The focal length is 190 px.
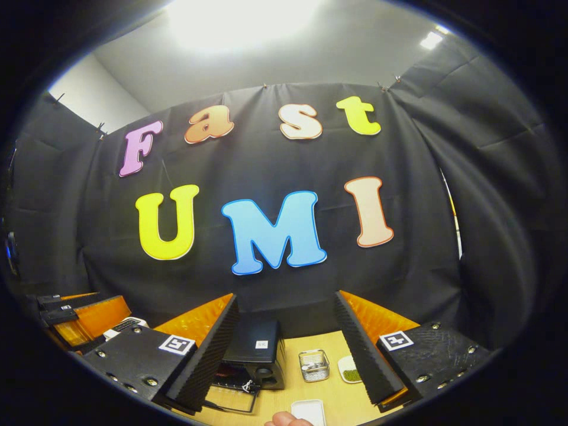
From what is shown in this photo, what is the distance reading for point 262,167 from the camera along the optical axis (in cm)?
68.2

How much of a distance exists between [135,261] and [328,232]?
0.79m

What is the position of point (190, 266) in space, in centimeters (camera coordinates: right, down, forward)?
(-34.6, 22.3, 61.4)

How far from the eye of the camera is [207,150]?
0.68 meters

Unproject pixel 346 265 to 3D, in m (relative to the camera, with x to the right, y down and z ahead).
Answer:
(0.226, 0.215, 0.633)

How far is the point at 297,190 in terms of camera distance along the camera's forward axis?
67.2cm

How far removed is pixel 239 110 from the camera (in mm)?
722

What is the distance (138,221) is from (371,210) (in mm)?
928

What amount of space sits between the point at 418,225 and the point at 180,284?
96.5 cm

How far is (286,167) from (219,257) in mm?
444

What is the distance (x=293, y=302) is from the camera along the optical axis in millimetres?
610

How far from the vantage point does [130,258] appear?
58.2cm

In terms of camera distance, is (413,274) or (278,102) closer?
(413,274)

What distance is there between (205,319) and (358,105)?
101.0 cm

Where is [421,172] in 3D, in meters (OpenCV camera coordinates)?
(0.589, -0.201, 0.640)

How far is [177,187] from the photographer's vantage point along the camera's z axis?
0.65 meters

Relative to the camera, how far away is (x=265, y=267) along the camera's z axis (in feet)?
2.06

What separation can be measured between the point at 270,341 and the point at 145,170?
0.86 meters

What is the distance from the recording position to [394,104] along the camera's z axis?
0.71 meters
